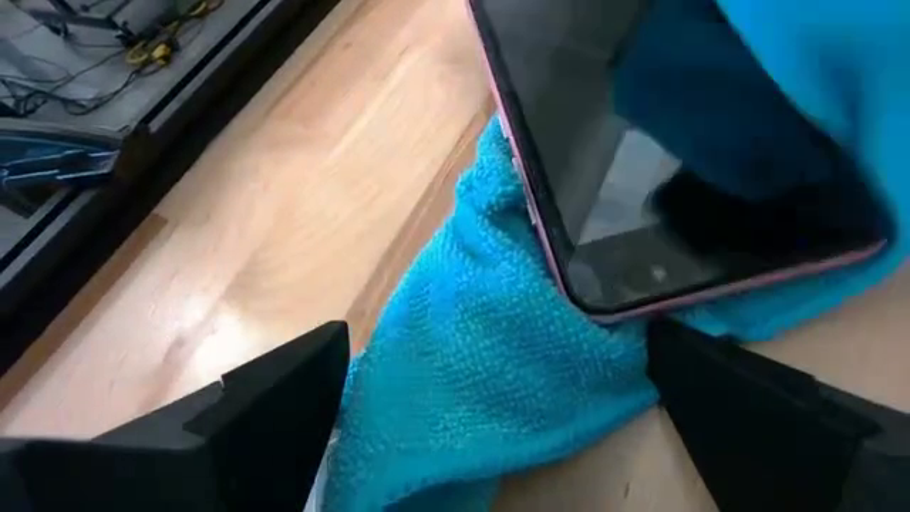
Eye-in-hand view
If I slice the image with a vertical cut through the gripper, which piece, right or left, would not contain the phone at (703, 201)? left
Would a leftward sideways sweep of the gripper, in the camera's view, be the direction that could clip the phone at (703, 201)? no
